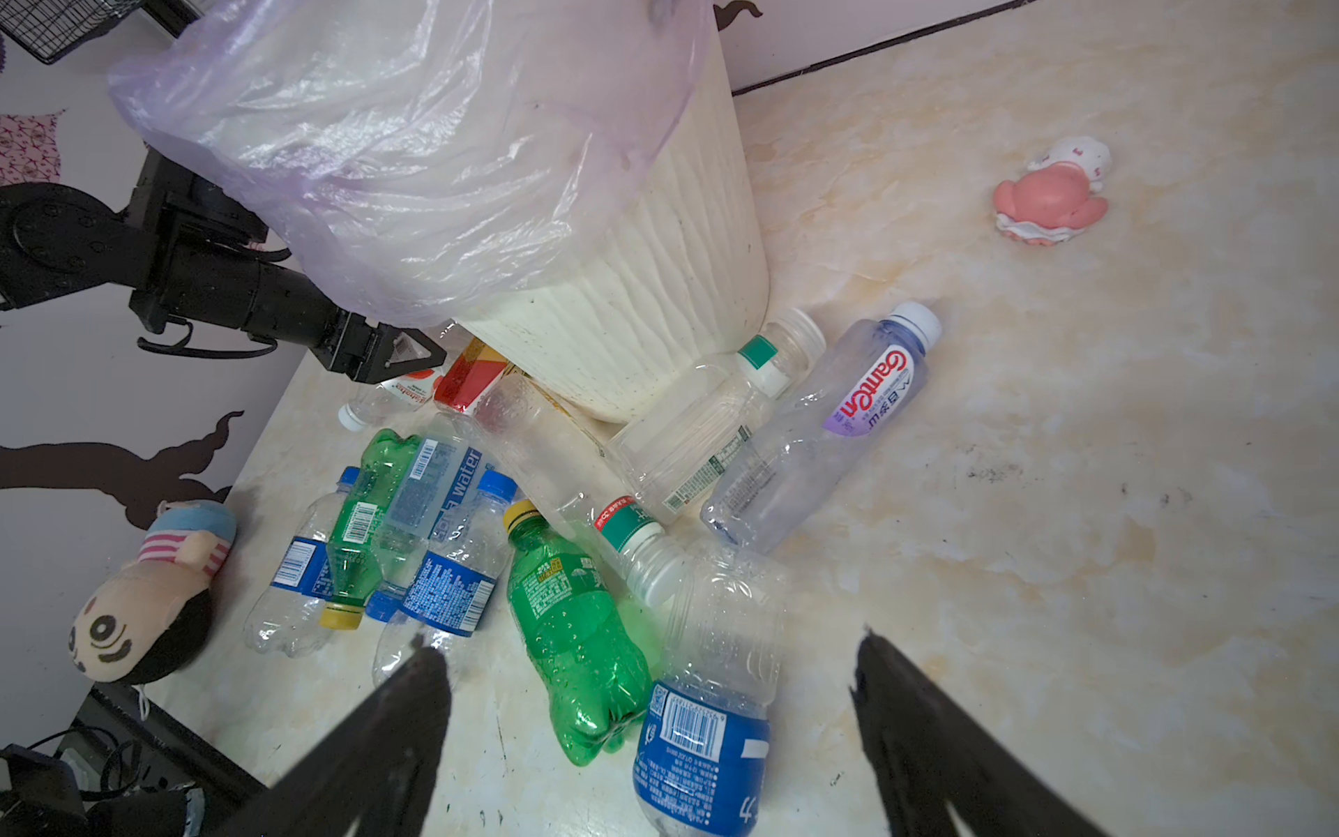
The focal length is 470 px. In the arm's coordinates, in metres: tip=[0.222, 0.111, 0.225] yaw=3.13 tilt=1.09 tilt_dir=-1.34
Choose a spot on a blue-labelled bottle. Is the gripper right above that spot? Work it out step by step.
Blue-labelled bottle: at (703, 739)
Spot straight below the gripper: (819, 708)
Error right in the picture ≈ -0.047 m
Error up in the picture ≈ -0.014 m
Picture right, in the arm's axes = (cos(yaw), sin(yaw)) = (cos(3.13), sin(3.13)) = (-1.000, 0.012)
Picture up, in the arm's axes = (-sin(yaw), cos(yaw)) = (-0.012, -1.000)
Move = error right × picture right + error up × picture up = -0.047 × (-1.000, 0.012) + (-0.014) × (-0.012, -1.000) = (0.047, 0.013) m
New position = tip + move = (0.222, 0.111) + (0.047, 0.013) = (0.269, 0.124) m
Length of the move = √(0.047² + 0.013²) = 0.049 m
Lined up (within 0.02 m)? 0.049 ≥ 0.02, so no
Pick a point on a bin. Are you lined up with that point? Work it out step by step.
Bin: at (637, 304)
Spot straight below the gripper: (819, 708)
Error right in the picture ≈ -0.049 m
Error up in the picture ≈ 0.184 m
Picture right, in the arm's axes = (cos(yaw), sin(yaw)) = (cos(3.13), sin(3.13)) = (-1.000, 0.012)
Picture up, in the arm's axes = (-sin(yaw), cos(yaw)) = (-0.012, -1.000)
Move = error right × picture right + error up × picture up = -0.049 × (-1.000, 0.012) + 0.184 × (-0.012, -1.000) = (0.047, -0.185) m
New position = tip + move = (0.222, 0.111) + (0.047, -0.185) = (0.269, -0.074) m
Length of the move = √(0.047² + (-0.185)²) = 0.191 m
Lined up (within 0.02 m)? 0.191 ≥ 0.02, so no
